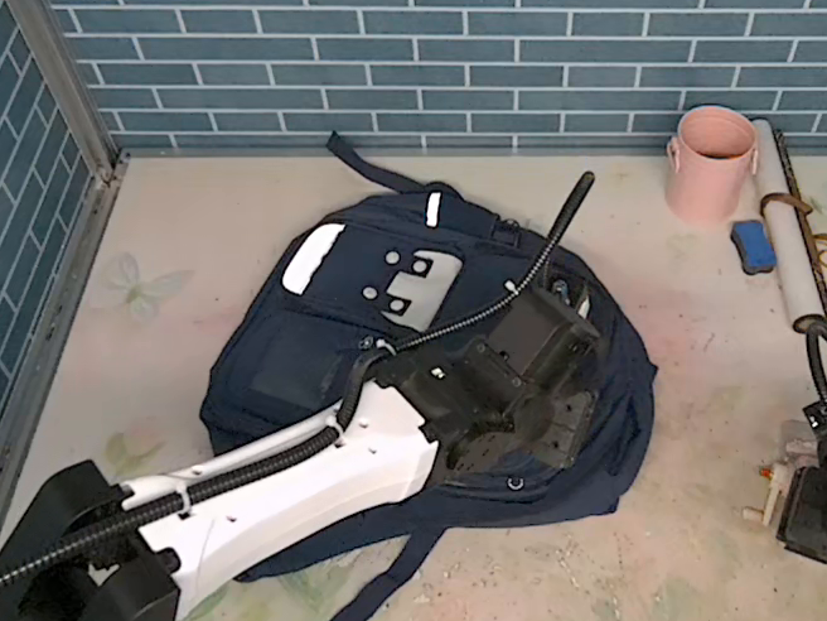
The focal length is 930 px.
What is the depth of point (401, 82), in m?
1.190
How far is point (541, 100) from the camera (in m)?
1.215
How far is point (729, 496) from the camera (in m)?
0.935
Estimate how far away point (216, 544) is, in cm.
46.3
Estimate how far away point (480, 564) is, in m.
0.887
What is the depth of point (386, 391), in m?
0.582
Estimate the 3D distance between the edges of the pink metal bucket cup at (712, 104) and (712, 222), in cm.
14.8
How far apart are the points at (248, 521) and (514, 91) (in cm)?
80.4
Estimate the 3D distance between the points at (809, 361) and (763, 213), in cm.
47.0
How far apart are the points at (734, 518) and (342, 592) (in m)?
0.388
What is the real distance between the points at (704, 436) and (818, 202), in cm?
38.0
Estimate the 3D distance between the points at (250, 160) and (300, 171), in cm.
9.0
